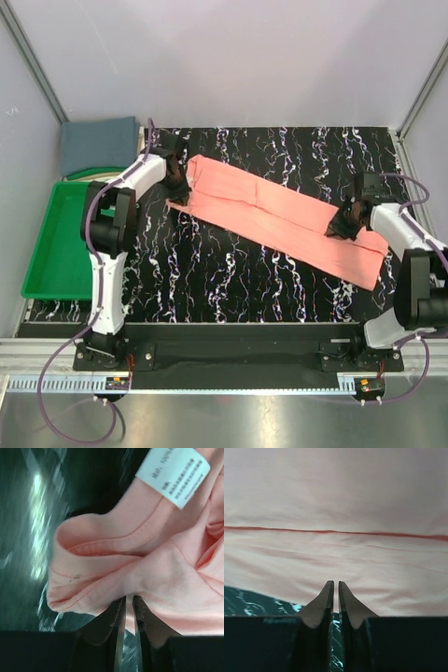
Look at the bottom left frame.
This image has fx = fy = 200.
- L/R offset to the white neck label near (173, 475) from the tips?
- right 2.3 cm
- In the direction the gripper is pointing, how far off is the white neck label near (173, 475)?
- 2.3 cm
